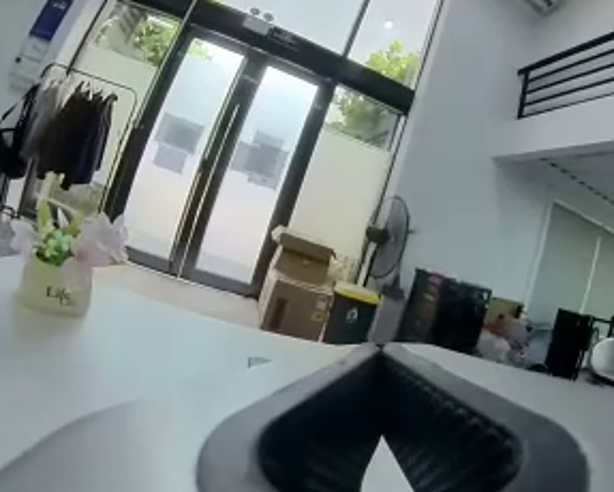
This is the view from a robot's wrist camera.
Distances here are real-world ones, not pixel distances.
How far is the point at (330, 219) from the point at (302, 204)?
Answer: 0.33 m.
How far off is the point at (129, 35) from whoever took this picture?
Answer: 2.75 m.
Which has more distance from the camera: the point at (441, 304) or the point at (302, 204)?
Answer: The point at (302, 204).
